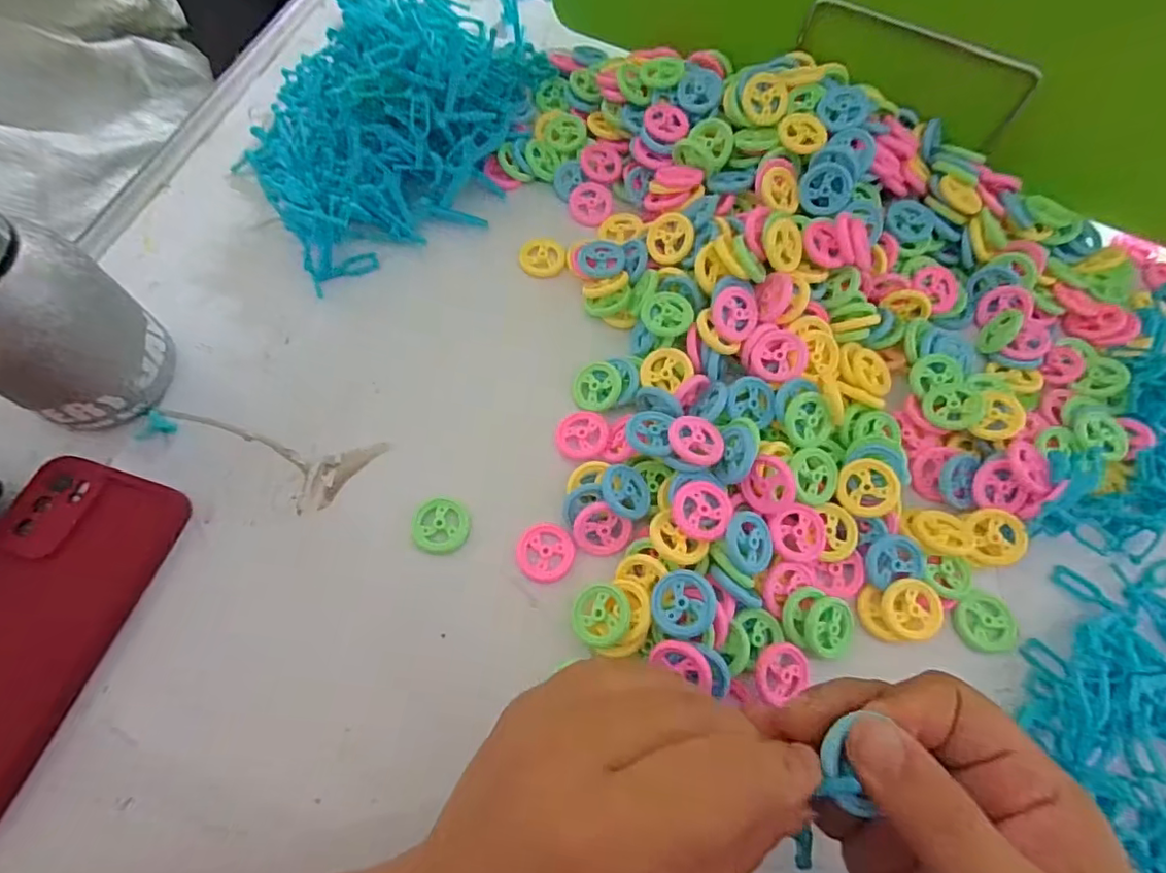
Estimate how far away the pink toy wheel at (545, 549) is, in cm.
29.9
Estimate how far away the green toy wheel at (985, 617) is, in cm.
29.5
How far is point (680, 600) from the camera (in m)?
0.263
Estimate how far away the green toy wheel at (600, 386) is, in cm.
33.0
